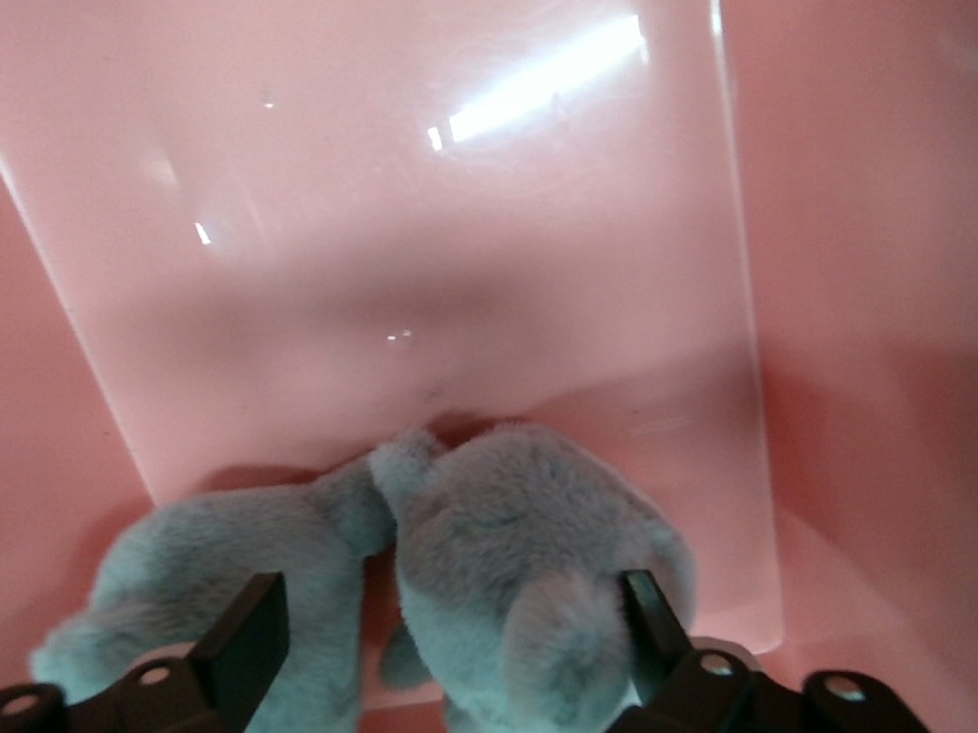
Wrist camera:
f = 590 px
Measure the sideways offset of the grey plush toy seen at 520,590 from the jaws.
17 millimetres right

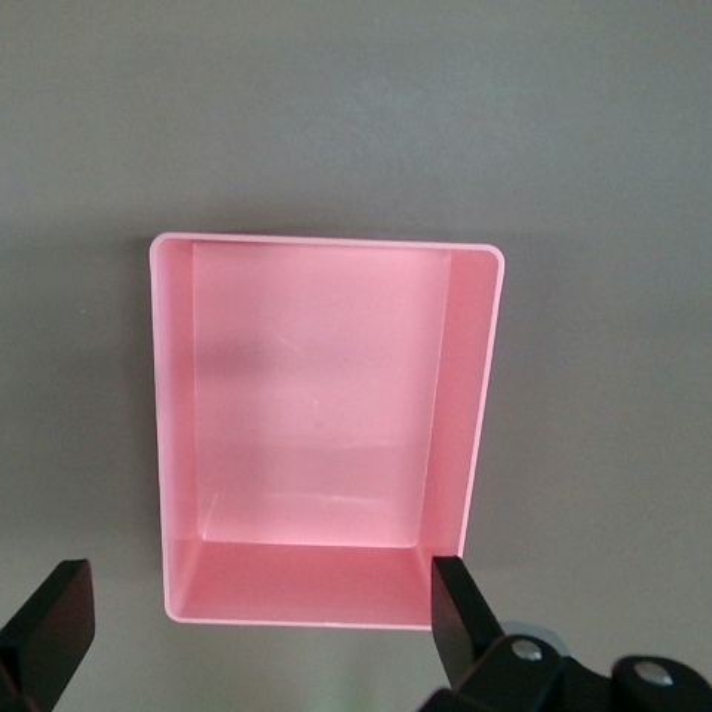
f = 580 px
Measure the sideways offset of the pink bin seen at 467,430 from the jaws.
144 millimetres right

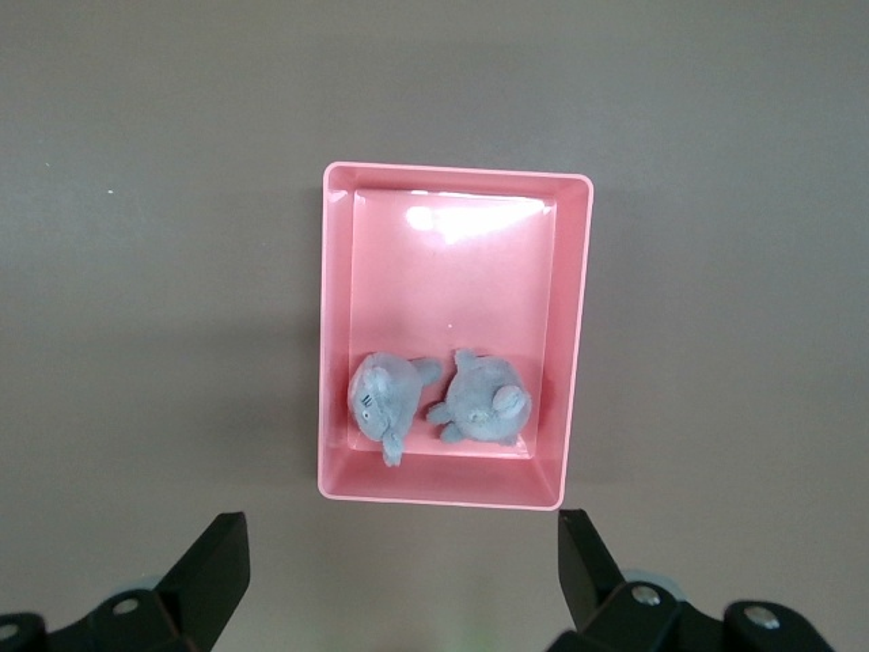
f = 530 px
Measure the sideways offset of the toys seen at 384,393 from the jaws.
39 millimetres left

